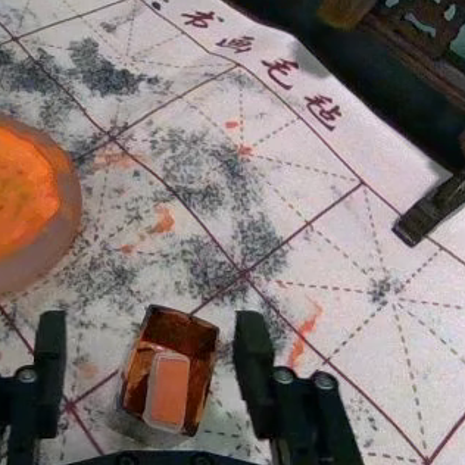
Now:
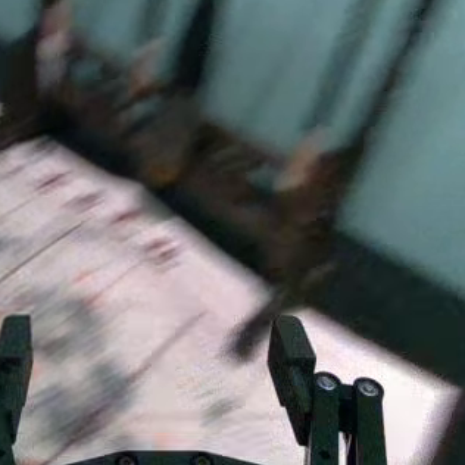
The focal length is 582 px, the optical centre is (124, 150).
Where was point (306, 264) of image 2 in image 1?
out of view
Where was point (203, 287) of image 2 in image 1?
[368, 155]
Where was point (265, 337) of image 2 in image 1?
[441, 219]
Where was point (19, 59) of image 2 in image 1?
out of view
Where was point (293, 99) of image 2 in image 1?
out of view
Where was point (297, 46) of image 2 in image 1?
out of view
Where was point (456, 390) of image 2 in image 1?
out of view
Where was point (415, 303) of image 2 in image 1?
out of view
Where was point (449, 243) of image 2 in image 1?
out of view
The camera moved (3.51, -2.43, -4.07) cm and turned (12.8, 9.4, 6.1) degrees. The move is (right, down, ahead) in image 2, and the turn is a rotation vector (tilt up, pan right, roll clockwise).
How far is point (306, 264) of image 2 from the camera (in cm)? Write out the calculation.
In image 1: out of view, so can't triangulate
Depth by eye ≈ 32.8 cm
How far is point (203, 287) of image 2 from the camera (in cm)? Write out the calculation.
In image 1: (368, 155)
Lens distortion: small
With the camera's turn undone = (368, 155) rotated by (-12.8, -9.4, -6.1) degrees = (272, 263)
Disparity in x = 272 − 203 = 69 px
Pixels from centre = 272 − 124 = 148 px
Depth = (focal length × move right − pixels from centre × move ahead) / disparity = (582 × 3.51 − 148 × (-4.07)) / 69 = (2042.82 − (-602.36)) / 69 = 2645.18 / 69 = 38.3 cm
